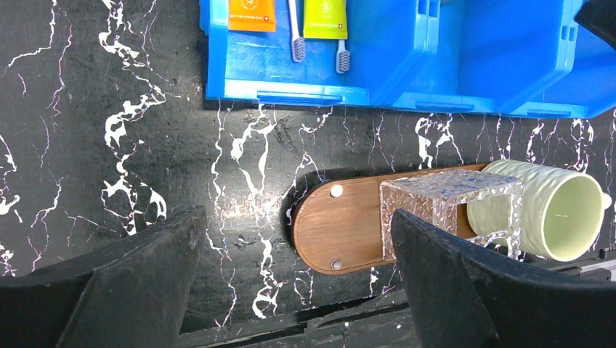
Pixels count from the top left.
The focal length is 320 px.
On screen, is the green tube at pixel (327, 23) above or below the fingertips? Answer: Above.
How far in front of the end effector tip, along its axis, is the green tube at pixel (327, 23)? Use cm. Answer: About 22 centimetres.
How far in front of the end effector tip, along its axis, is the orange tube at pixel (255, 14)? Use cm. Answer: About 21 centimetres.
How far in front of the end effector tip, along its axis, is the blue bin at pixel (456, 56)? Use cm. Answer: About 27 centimetres.
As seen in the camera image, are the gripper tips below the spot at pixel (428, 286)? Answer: No.
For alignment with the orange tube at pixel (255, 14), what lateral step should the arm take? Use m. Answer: 0.04 metres left.
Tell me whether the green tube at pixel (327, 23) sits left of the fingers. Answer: No.
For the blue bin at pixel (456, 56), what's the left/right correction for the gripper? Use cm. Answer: 19 centimetres right.
